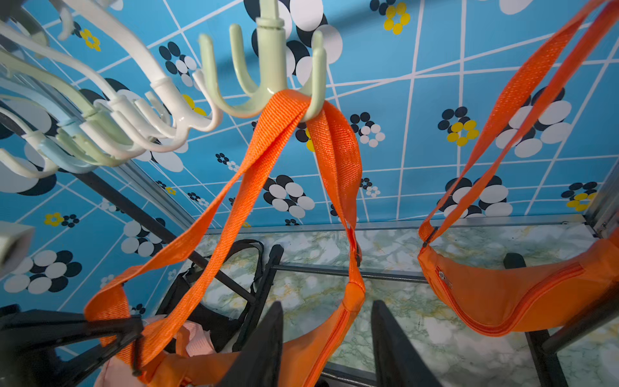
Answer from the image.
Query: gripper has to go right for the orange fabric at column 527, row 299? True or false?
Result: True
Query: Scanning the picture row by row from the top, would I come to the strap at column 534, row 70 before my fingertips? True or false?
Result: True
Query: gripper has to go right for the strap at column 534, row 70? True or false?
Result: True
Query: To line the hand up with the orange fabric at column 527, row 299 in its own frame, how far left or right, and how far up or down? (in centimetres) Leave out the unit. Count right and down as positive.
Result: (25.1, 14.3)
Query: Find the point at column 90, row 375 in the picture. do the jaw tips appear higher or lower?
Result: Higher
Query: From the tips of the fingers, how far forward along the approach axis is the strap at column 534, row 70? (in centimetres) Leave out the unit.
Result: 8.3
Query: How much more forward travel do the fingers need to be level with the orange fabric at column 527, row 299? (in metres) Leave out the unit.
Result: 0.120
